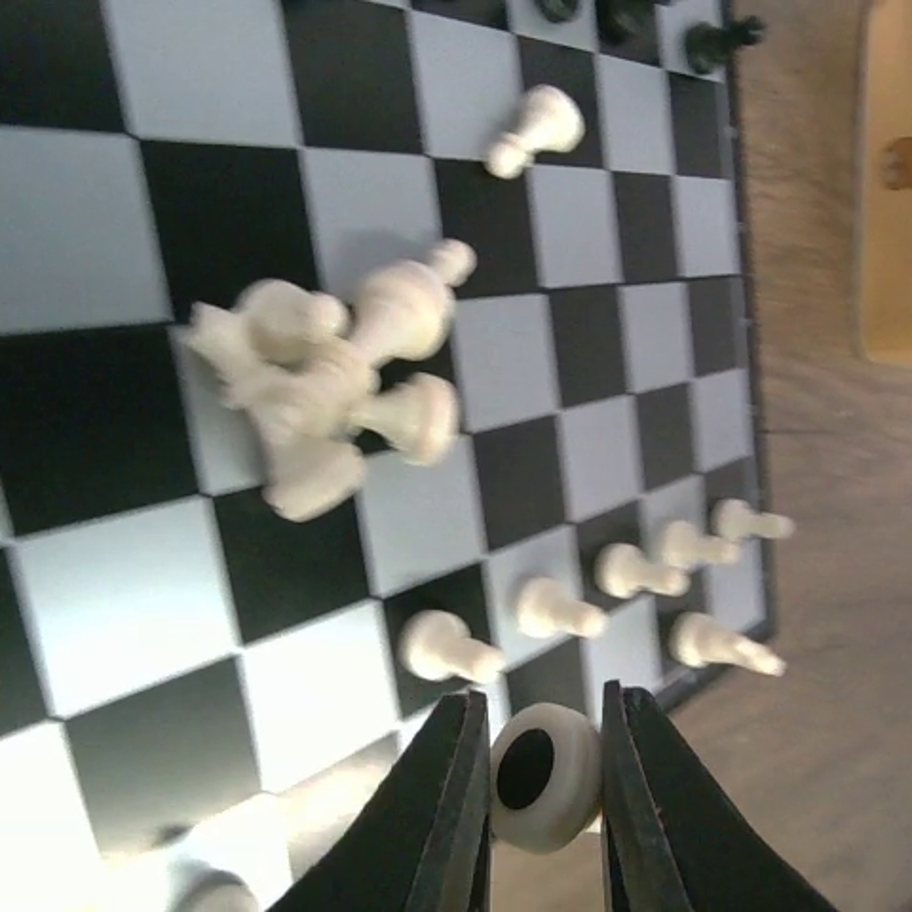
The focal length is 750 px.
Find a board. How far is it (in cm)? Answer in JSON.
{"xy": [160, 656], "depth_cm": 13.7}
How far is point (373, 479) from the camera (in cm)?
16.5
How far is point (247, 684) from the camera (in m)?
0.148
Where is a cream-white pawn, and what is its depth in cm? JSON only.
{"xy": [548, 122], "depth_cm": 18.0}
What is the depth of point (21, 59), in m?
0.118
